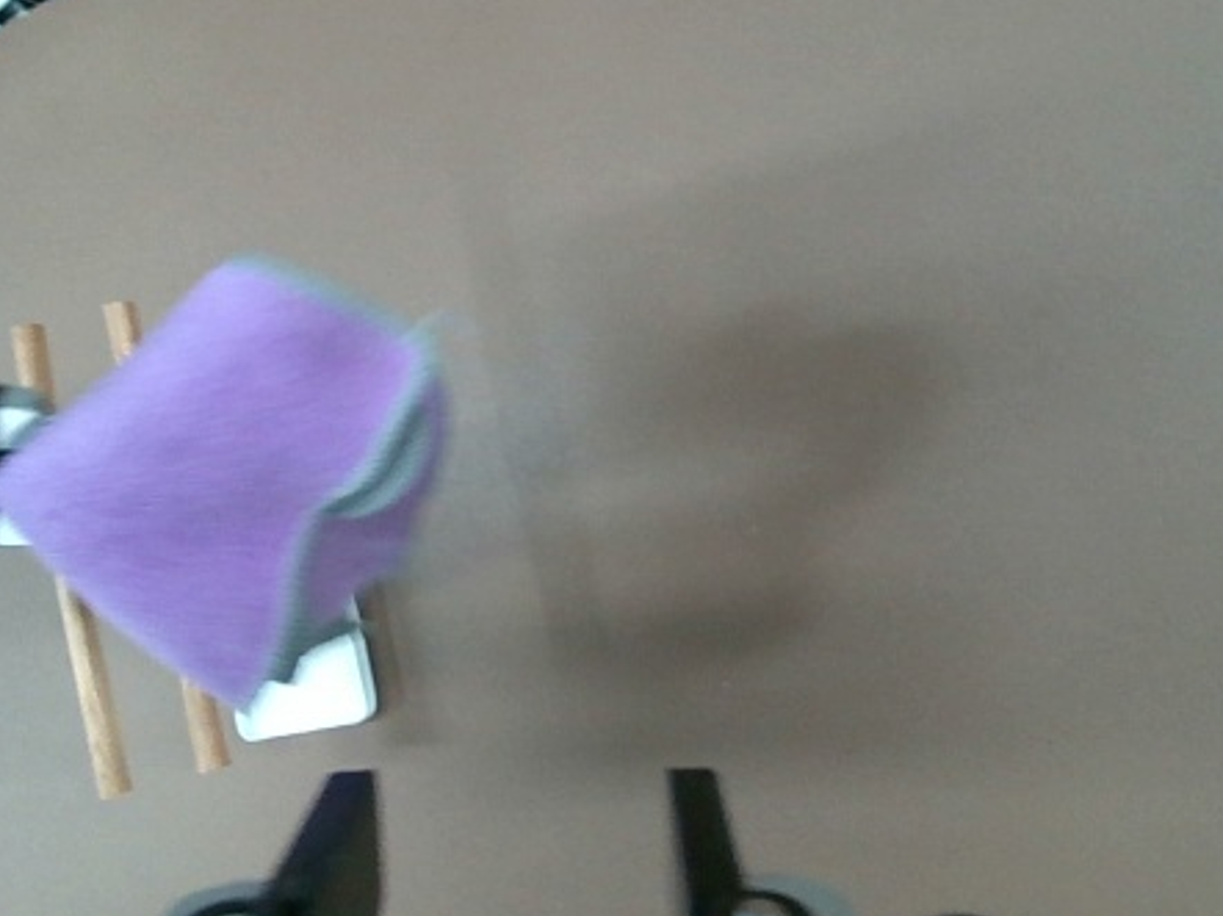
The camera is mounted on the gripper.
Input: Would a ruler show the purple cloth at (239, 477) as wider than 4.2 cm?
Output: yes
Input: How far away from the viewer does the purple cloth at (239, 477) sit?
Output: 23.4 cm
